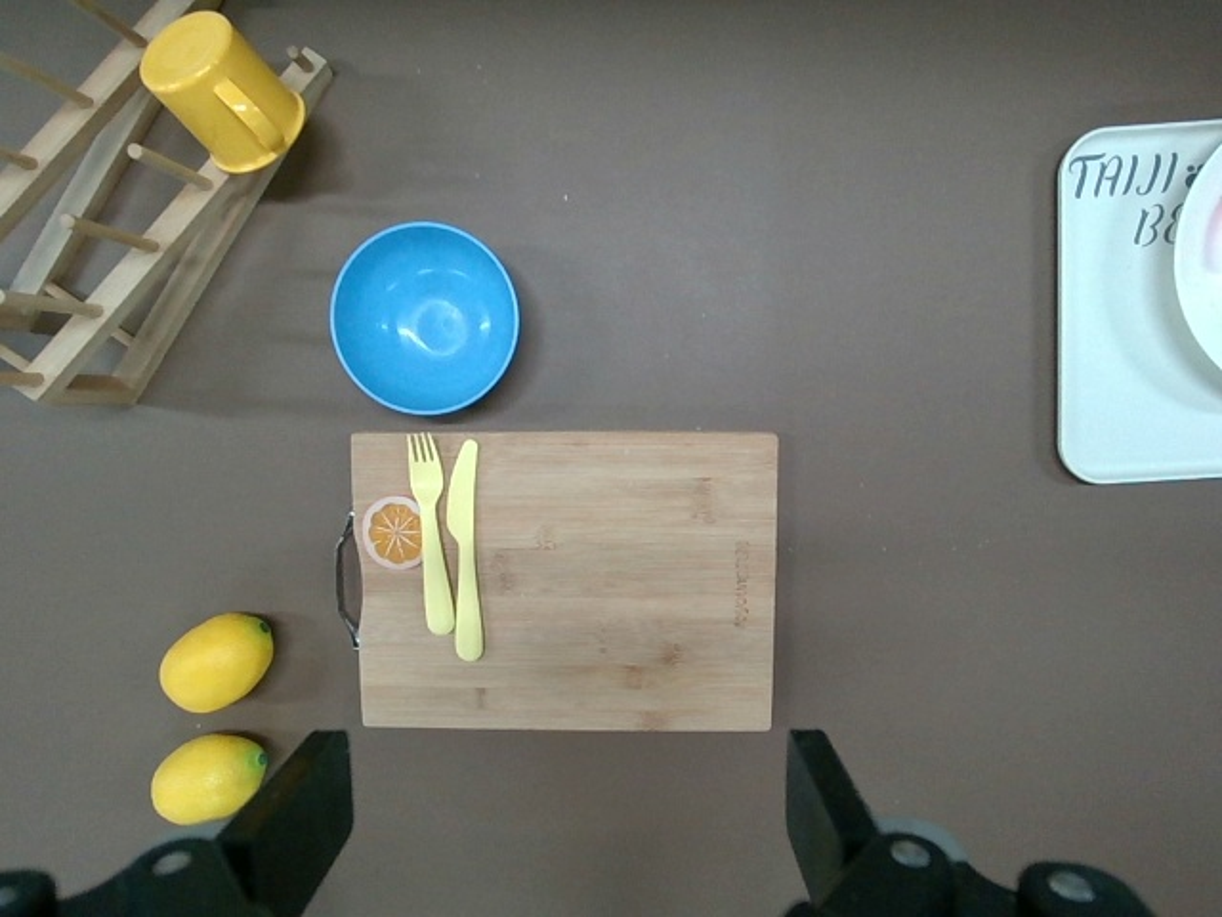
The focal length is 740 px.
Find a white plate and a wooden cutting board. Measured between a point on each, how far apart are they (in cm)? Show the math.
White plate: pixel (1138, 386), depth ≈ 56.6 cm
Wooden cutting board: pixel (625, 549), depth ≈ 57.3 cm
Gap across the image ≈ 41.6 cm
Depth gap = 57.3 - 56.6 = 0.7 cm
Total distance = √(gap across the image² + depth gap²) = √(41.6² + 0.7²) = 41.6 cm
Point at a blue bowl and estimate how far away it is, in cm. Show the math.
Pixel: (422, 297)
Opposite edges: (424, 222), (424, 413)
Apparent size = 413 - 222 = 191 px
Real size ≈ 13.5 cm
Distance = focal length · real size / apparent size = 740 · 13.5 / 191 = 52.3 cm
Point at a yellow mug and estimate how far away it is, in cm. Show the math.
Pixel: (201, 67)
Opposite edges: (185, 126), (258, 57)
Apparent size = √((258 - 185)² + (126 - 57)²) = 100 px
Real size ≈ 6.5 cm
Distance = focal length · real size / apparent size = 740 · 6.5 / 100 = 48.1 cm
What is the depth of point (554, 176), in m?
0.561
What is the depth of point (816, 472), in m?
0.579
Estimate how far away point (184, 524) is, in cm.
59.4
